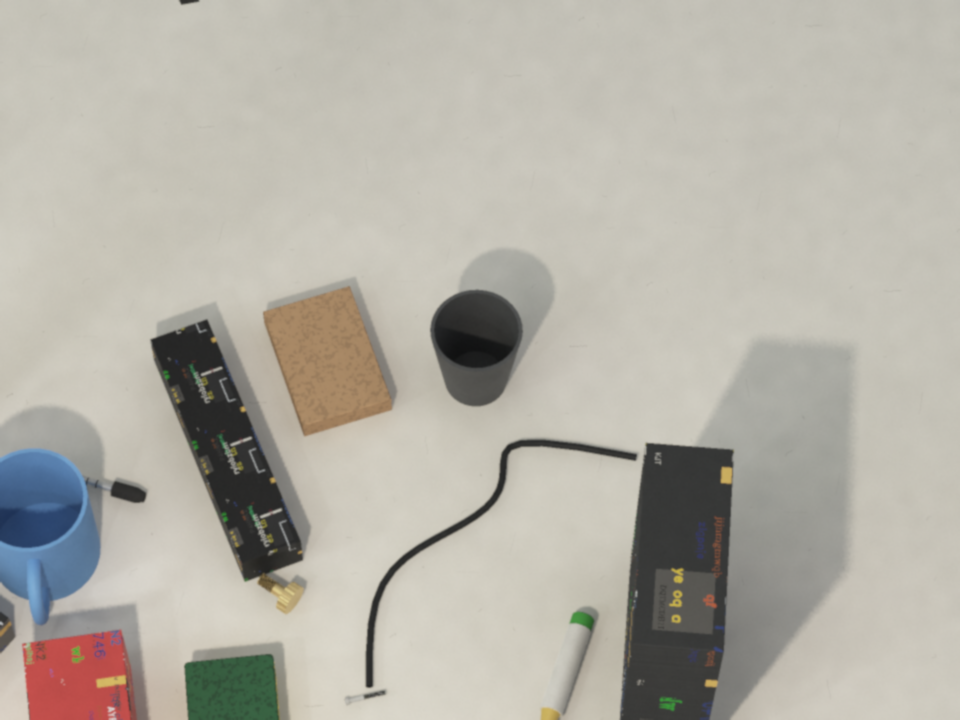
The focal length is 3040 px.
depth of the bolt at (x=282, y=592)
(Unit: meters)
2.26 metres.
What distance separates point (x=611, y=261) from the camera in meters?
Around 2.42 metres.
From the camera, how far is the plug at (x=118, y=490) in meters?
Its depth is about 2.31 metres.
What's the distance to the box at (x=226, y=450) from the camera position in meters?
Its depth is about 2.30 metres.
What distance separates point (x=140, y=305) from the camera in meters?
Roughly 2.40 metres from the viewpoint.
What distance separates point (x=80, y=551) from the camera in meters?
Maybe 2.24 metres.
